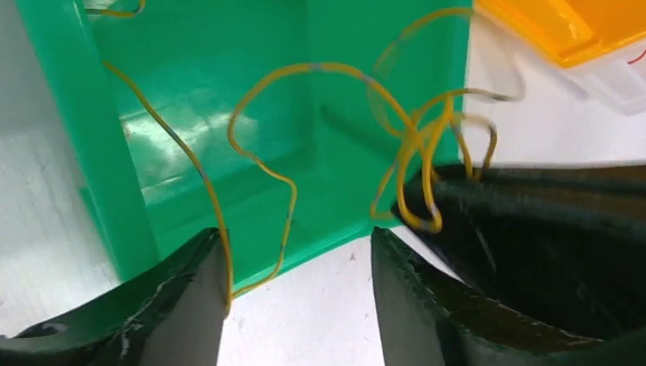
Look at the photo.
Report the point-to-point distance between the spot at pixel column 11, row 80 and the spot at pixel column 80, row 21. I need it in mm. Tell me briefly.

Approximately 82 millimetres.

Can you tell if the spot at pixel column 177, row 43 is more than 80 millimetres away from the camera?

yes

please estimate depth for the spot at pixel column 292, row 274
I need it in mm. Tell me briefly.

277 millimetres.

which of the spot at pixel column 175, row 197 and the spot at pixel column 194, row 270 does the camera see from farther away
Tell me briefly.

That's the spot at pixel column 175, row 197.

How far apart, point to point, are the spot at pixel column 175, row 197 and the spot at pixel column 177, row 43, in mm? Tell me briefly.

Around 66 millimetres, point to point.

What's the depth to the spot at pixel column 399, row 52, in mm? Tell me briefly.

It's about 178 millimetres away.

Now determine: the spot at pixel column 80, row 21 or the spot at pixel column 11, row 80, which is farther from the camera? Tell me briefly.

I think the spot at pixel column 11, row 80.

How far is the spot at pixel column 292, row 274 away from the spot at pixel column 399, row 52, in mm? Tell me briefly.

Somewhere around 148 millimetres.

